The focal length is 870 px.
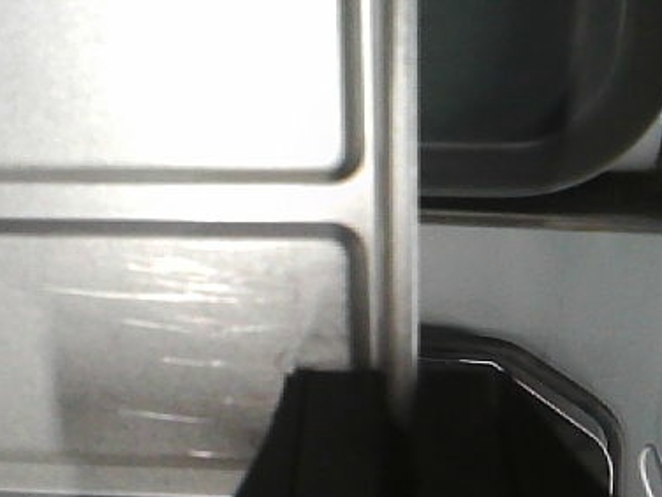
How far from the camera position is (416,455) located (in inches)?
3.74

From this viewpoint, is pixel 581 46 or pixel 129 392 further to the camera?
pixel 581 46

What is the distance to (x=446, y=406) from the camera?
0.10m

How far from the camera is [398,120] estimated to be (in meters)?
0.12

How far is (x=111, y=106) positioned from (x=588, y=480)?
3.12 inches

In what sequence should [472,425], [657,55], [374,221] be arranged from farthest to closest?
[657,55] > [374,221] > [472,425]

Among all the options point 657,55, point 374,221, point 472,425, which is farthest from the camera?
point 657,55

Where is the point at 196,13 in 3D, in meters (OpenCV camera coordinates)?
(-0.018, -0.032, 0.117)

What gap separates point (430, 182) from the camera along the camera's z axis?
8.89 inches

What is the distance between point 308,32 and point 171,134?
24mm

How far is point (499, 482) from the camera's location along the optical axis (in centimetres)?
9.0

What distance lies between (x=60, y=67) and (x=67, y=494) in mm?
69

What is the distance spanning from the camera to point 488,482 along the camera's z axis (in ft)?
0.30

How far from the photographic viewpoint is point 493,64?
0.23 m

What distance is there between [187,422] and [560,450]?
65 mm

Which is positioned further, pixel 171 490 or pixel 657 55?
pixel 657 55

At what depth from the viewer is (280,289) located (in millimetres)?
128

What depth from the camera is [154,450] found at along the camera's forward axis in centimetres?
14.1

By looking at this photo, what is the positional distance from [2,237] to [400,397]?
0.211 ft

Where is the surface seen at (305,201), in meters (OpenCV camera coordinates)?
(-0.004, -0.007, 0.123)

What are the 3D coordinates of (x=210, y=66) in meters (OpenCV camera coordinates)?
(-0.016, -0.025, 0.119)

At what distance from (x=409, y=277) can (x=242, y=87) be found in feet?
0.12

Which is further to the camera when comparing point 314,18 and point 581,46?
point 581,46
